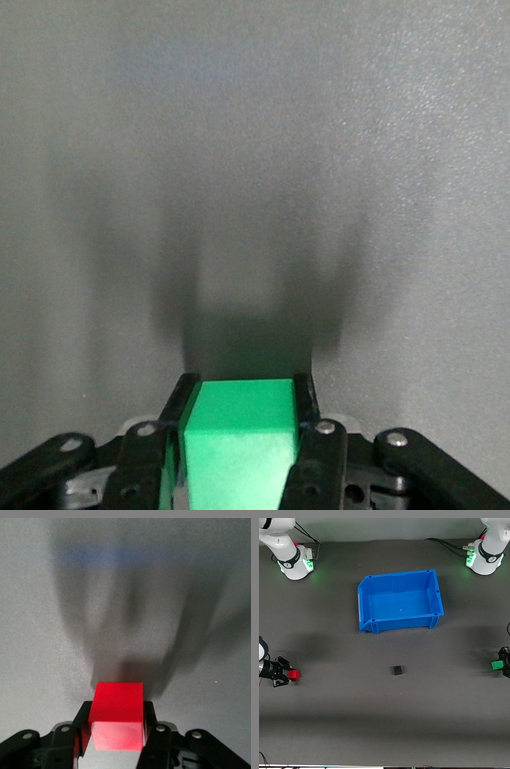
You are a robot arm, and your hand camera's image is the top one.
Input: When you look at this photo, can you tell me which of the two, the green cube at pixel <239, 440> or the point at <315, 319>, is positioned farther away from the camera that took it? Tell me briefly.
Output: The point at <315, 319>, by depth.
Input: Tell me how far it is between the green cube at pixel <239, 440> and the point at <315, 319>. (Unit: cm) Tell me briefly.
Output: Looks like 4.9 cm.
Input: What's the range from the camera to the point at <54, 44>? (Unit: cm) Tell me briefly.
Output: Close to 14.9 cm.
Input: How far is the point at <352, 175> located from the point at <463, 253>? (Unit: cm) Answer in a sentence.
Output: My estimate is 4.6 cm.
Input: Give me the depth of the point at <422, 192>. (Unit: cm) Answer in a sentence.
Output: I'd say 13.7 cm.
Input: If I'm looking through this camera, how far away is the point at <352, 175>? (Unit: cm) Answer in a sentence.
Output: I'd estimate 14.0 cm.
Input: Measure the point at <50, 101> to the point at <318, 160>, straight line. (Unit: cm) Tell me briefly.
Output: Close to 9.9 cm.
